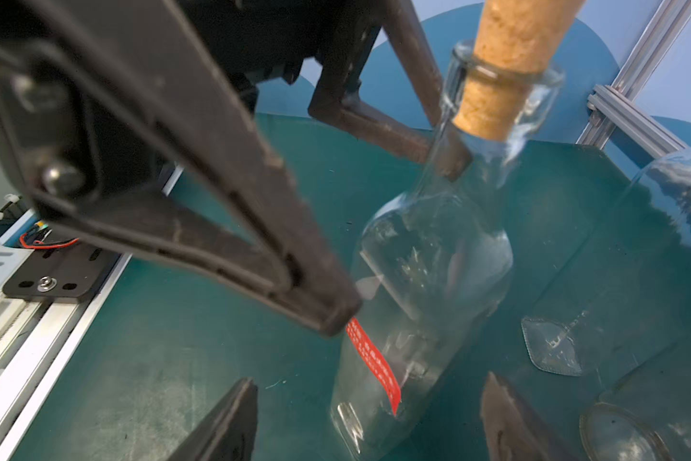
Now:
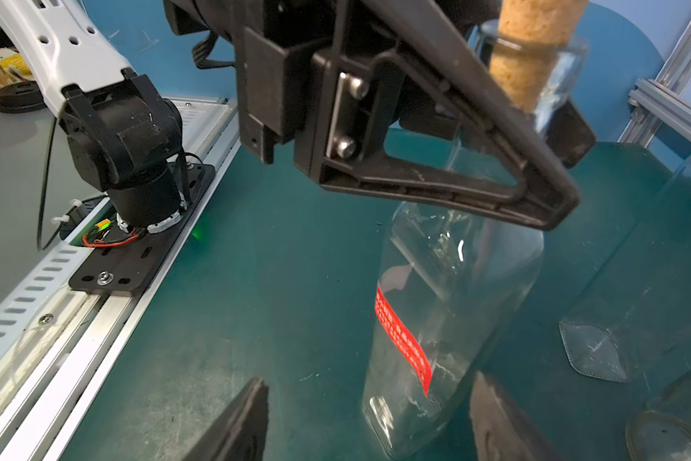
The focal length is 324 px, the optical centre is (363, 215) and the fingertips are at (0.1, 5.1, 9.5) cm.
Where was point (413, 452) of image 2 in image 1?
[380, 457]
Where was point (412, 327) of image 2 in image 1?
[380, 343]
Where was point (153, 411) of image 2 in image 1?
[104, 429]
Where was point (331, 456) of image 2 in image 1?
out of view
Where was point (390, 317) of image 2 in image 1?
[359, 334]
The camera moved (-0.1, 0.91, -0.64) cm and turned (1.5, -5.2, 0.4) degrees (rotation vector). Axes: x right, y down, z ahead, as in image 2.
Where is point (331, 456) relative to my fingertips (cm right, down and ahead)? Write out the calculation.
In image 1: out of view, so can't triangulate
Depth ~ 23.9 cm
Right of the camera ~ -2.4 cm
Down from the camera ~ 16.7 cm
From the fingertips = (right, down, depth) - fingertips = (-2.4, 16.7, 23.9) - (0.1, 5.1, 9.5) = (-2.5, 11.6, 14.4) cm
Between the fingers? no
